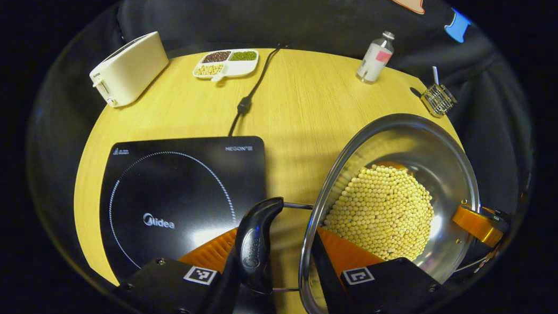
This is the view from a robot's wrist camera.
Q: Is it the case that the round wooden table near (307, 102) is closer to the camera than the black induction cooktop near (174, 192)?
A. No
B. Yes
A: A
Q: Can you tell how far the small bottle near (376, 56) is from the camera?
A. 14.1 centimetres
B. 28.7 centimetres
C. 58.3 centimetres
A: B
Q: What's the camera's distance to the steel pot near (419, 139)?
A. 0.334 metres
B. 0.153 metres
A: B
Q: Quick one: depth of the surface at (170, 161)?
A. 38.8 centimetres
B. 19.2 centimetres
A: B
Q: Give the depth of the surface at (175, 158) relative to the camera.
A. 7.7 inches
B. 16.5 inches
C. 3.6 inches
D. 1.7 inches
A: A
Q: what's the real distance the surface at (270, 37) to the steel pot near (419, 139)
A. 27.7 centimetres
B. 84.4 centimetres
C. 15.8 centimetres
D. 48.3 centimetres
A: D
